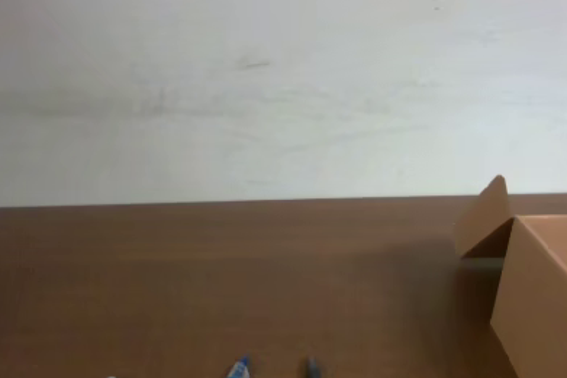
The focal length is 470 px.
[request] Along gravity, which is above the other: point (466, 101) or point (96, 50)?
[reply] point (96, 50)
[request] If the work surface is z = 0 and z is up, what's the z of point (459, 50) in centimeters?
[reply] around 18.3 centimetres
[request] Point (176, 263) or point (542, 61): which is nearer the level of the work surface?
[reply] point (176, 263)
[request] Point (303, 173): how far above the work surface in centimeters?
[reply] around 3.5 centimetres
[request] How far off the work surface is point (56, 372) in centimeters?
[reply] around 0.0 centimetres
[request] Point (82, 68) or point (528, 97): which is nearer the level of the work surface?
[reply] point (528, 97)
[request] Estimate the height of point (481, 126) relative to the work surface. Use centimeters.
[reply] around 9.3 centimetres
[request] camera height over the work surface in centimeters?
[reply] around 24.8 centimetres
